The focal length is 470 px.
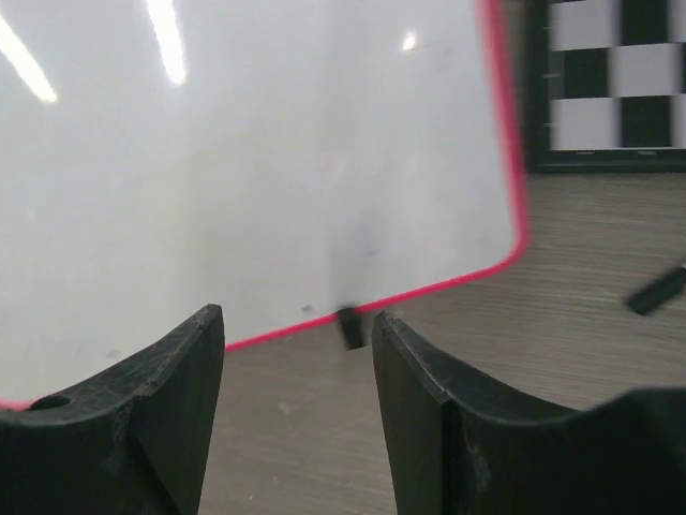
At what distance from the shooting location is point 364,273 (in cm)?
29.5

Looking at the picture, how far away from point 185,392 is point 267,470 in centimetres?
27.3

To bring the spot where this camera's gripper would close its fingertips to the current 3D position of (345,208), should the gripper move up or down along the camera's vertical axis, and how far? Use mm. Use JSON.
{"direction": "up", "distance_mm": 48}

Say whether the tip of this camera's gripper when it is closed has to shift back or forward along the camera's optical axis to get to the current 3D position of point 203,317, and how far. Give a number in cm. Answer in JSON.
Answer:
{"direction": "back", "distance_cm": 1.8}

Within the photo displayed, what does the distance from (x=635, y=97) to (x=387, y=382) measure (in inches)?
11.90

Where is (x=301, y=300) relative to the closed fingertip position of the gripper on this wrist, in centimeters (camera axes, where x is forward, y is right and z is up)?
(15.7, -1.3, -0.9)

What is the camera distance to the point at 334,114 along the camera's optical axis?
0.232 m

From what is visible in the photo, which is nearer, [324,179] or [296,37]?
[296,37]

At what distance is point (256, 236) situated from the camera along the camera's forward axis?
0.271 metres

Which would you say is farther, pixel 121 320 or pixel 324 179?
pixel 121 320

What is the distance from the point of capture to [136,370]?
0.090 metres

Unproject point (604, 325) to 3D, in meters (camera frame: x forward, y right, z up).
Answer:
(0.322, 0.174, -0.046)

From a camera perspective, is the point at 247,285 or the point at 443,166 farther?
the point at 247,285

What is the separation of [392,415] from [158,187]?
0.190 meters

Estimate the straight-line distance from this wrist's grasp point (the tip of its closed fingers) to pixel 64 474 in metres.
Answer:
0.099

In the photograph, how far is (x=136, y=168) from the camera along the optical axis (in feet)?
0.784

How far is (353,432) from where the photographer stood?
33.4cm

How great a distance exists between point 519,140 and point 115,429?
34.4cm

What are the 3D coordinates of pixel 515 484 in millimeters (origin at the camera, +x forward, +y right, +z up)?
(58, 21, -28)

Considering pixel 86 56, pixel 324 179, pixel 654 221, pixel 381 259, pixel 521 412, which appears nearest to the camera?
pixel 521 412

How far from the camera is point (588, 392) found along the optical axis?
1.040 ft

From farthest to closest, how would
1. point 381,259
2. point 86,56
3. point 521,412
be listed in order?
point 381,259, point 86,56, point 521,412

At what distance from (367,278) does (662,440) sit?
0.861ft

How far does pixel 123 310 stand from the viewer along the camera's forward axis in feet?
0.977

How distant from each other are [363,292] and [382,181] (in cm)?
8.0

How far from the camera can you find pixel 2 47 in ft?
0.652

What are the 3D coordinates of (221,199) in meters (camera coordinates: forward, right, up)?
(0.255, -0.068, 0.033)
